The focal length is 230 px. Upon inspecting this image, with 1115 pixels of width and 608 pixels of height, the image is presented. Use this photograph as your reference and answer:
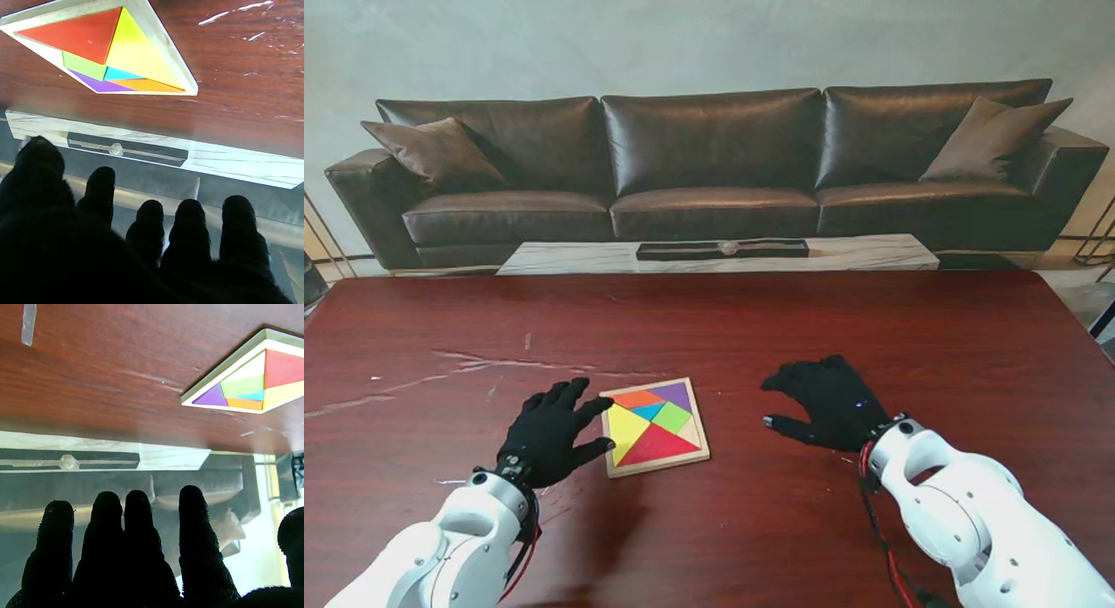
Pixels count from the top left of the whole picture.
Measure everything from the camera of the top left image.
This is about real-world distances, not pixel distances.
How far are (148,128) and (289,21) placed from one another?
1.190 feet

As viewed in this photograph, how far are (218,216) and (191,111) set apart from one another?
0.337 meters

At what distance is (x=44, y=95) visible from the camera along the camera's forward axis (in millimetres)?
435

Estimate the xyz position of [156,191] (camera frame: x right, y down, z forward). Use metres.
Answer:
(0.011, 0.107, 0.633)

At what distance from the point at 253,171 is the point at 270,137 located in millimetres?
179

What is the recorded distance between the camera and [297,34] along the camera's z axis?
17.4 centimetres

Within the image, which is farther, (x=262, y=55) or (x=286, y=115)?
(x=286, y=115)

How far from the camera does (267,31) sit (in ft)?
0.574

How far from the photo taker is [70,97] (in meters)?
0.414

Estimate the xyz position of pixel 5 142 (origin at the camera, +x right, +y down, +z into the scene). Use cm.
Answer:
(-47.6, -3.3, 69.4)

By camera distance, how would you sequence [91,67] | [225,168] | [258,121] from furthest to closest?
1. [225,168]
2. [258,121]
3. [91,67]

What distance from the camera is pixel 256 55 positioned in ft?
0.670

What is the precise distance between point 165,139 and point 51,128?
344 mm

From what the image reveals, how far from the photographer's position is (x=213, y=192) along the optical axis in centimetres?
61.0

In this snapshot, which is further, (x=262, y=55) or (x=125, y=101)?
(x=125, y=101)

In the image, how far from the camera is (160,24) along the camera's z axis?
177 mm

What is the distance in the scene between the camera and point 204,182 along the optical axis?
61.9 cm
